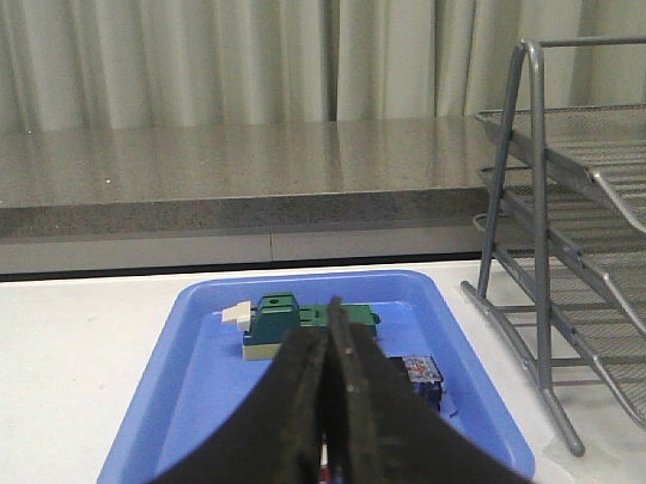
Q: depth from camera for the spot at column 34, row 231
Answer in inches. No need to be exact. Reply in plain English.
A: About 28 in from the camera.
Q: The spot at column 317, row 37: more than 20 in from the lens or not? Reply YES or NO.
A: YES
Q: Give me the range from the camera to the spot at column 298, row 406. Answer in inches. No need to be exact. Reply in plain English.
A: Somewhere near 3 in.
